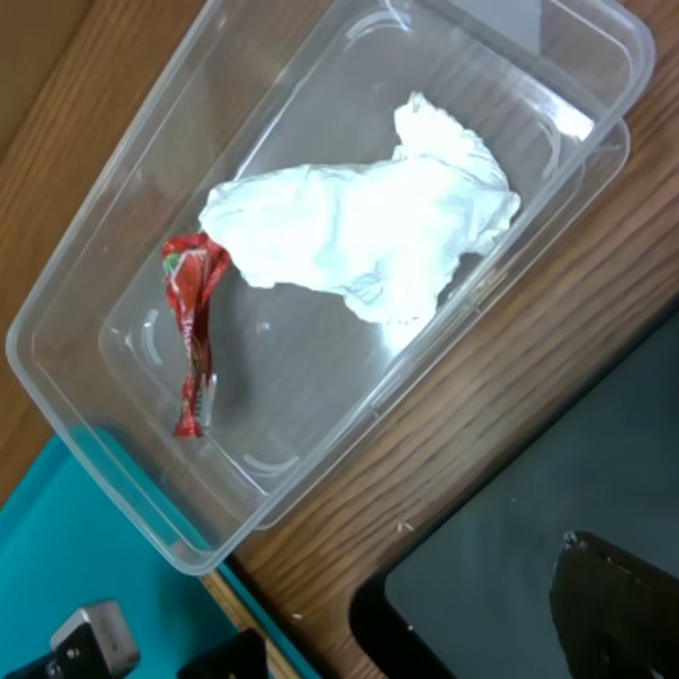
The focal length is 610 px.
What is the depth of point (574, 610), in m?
0.088
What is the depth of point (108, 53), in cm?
46.2
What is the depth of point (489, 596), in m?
0.351
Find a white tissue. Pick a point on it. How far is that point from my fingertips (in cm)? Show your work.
Where the fingertips would meet: pixel (255, 561), depth ≈ 9.5 cm
White tissue: pixel (357, 232), depth ≈ 33.9 cm
Forward = object depth - fingertip depth = 33.9 - 9.5 = 24.4 cm
Right of the fingertips ≈ 5.6 cm
Down from the fingertips ≈ -9.2 cm
Distance = sqrt(forward^2 + right^2 + down^2) = sqrt(24.4^2 + 5.6^2 + (-9.2)^2) = 26.7 cm
